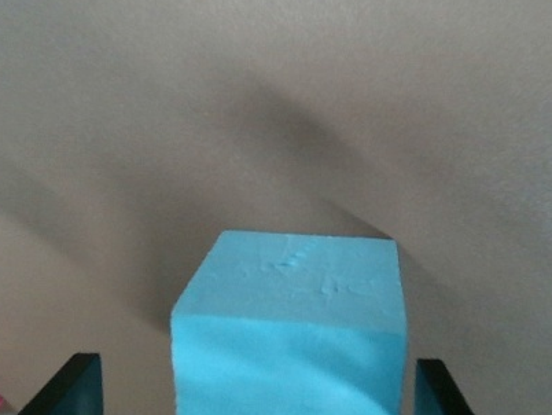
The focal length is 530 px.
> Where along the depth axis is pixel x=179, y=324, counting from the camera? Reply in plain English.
Around 140 mm.
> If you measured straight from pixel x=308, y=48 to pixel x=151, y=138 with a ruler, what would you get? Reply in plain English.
Roughly 62 mm.
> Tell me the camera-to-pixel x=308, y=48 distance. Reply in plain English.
168 mm or so.
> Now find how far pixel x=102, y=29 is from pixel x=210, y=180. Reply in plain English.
About 62 mm.
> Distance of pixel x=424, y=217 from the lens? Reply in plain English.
Somewhere near 181 mm.
